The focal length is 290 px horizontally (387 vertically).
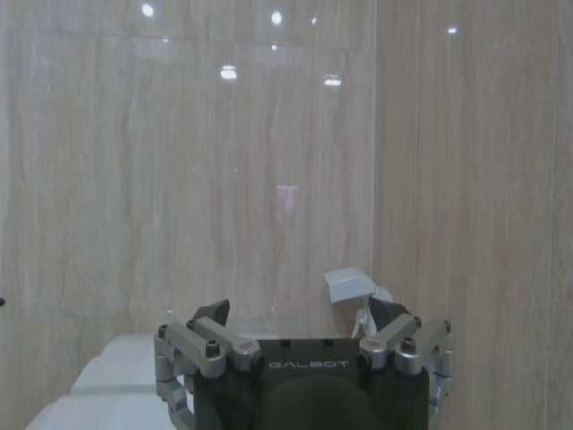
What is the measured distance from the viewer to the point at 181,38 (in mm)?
820

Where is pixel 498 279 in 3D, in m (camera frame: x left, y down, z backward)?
(-0.282, 0.065, -0.381)

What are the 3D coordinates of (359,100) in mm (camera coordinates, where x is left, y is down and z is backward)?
(-214, -252, -847)

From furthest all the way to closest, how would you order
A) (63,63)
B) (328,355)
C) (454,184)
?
(63,63) > (454,184) > (328,355)

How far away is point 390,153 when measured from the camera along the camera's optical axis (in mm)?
737

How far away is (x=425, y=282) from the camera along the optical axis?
56.1cm

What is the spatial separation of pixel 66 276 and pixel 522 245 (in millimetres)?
1012

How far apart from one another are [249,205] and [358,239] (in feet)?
1.073

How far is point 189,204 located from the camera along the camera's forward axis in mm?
825

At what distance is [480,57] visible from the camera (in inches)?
16.78

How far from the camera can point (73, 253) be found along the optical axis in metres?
0.809

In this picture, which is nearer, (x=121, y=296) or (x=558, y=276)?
(x=558, y=276)

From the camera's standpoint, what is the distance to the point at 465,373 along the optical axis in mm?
439

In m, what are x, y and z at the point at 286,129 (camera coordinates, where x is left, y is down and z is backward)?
(0.000, -0.184, -0.837)

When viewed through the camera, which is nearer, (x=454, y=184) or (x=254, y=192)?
(x=454, y=184)

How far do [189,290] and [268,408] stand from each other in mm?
777

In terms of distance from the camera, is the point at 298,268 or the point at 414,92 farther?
the point at 298,268

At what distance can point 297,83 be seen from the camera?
2.744 feet

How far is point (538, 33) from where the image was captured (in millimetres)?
336

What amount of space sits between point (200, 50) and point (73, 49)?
0.349 metres

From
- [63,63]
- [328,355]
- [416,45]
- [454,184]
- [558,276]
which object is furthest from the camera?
[63,63]

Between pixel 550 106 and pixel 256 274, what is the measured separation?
26.69 inches

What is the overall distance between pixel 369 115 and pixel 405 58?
19.5 cm
